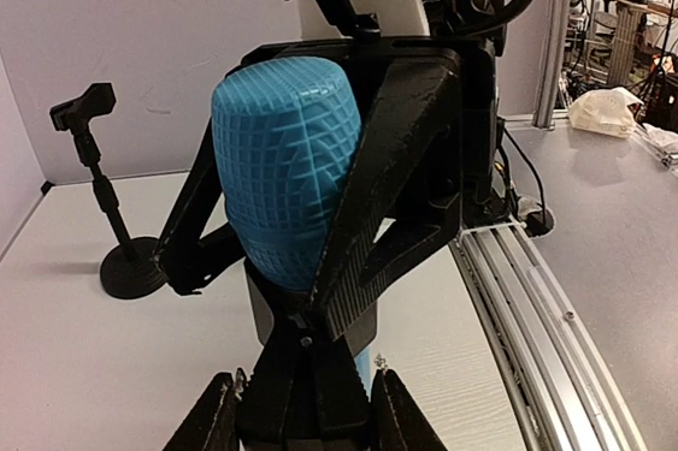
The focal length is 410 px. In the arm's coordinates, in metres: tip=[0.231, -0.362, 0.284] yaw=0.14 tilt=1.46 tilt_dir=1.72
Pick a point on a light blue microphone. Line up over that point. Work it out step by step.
Light blue microphone: at (286, 116)
Where the gripper would land: (304, 392)
Error right in the image ≈ 0.002 m
Error up in the image ≈ 0.035 m
Image right, in the arm's axes = (cos(yaw), sin(yaw)) = (cos(0.14), sin(0.14)) = (0.990, 0.140)
Image up, in the arm's axes = (-sin(yaw), cos(yaw)) = (-0.140, 0.990)
Move = error right × image right + error up × image up = 0.002 × (0.990, 0.140) + 0.035 × (-0.140, 0.990) = (-0.003, 0.035) m
Goal = tip + move = (0.231, -0.362) + (-0.003, 0.035) = (0.228, -0.327) m
Distance to move = √((-0.003)² + 0.035²) = 0.035 m
Lined up already (within 0.02 m)? 0.035 ≥ 0.02, so no
